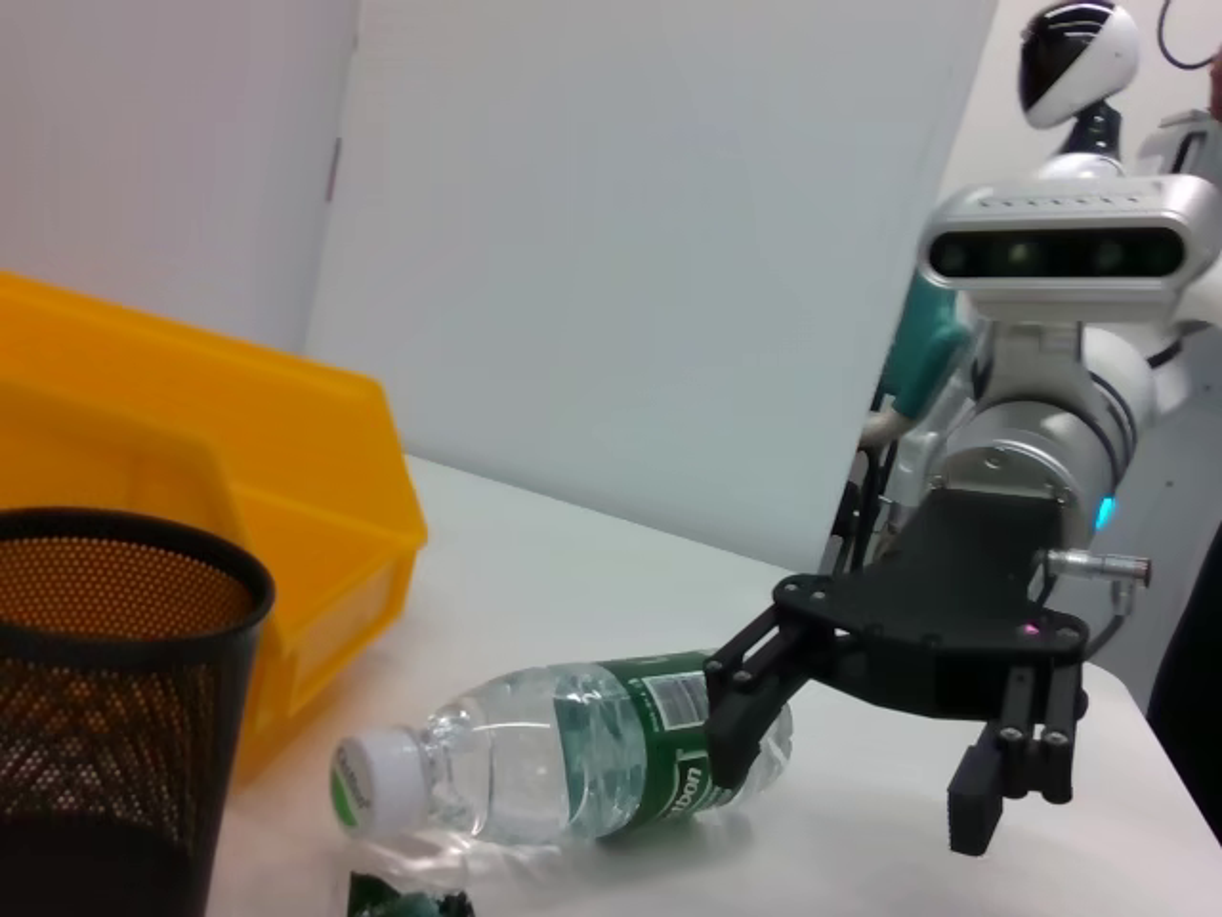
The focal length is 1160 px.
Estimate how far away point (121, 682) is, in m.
0.264
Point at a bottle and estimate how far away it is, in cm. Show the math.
Pixel: (558, 753)
Edge pixels: (550, 668), (571, 838)
Size in pixels = √((571 - 550)² + (838 - 668)²) = 171 px
True size ≈ 5.7 cm
Distance = focal length × true size / size in pixels = 1160 × 5.7 / 171 = 38.7 cm
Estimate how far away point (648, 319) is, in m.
0.798
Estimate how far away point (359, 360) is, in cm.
84.6
